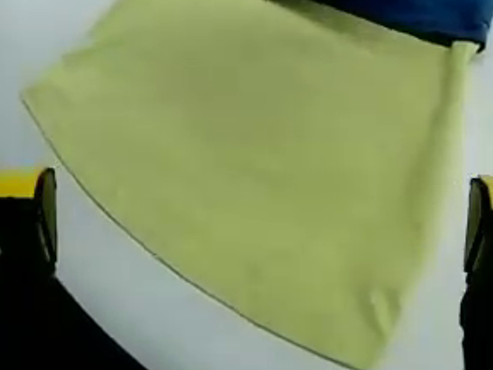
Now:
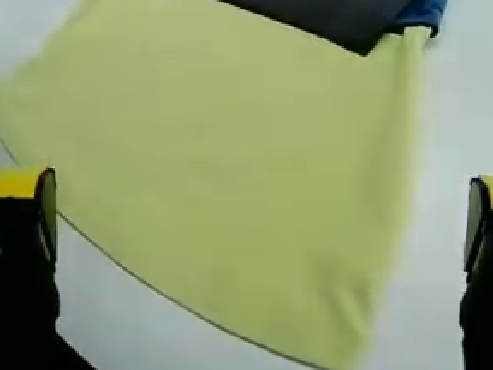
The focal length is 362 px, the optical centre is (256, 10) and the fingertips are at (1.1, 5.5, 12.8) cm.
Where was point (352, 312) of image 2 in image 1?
[381, 312]
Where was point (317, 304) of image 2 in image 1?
[345, 303]
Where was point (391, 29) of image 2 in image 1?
[438, 41]
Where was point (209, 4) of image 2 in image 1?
out of view
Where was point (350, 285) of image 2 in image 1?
[381, 287]
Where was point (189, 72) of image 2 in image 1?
[235, 71]
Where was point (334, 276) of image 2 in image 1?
[367, 278]
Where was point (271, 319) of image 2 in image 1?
[298, 315]
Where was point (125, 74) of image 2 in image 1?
[171, 69]
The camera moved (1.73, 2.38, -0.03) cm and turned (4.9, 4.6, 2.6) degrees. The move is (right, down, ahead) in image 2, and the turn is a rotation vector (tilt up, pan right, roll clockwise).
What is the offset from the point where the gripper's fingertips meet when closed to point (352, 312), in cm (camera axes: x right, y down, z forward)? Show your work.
In image 1: (381, 312)
Lens distortion: too large to triangulate
Depth by eye ~ 13.0 cm
Right of the camera ~ 4.8 cm
Down from the camera ~ 15.2 cm
Offset = (right, down, depth) - fingertips = (4.8, 15.2, 13.0) - (1.1, 5.5, 12.8) = (3.7, 9.7, 0.2) cm
Would the fingertips close on that exact spot? no
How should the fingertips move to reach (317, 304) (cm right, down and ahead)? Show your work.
In image 1: (345, 303)
Lens distortion: too large to triangulate
Depth by eye ~ 13.7 cm
Right of the camera ~ 3.1 cm
Down from the camera ~ 14.9 cm
Offset = (right, down, depth) - fingertips = (3.1, 14.9, 13.7) - (1.1, 5.5, 12.8) = (2.0, 9.4, 0.9) cm
Would the fingertips close on that exact spot? no
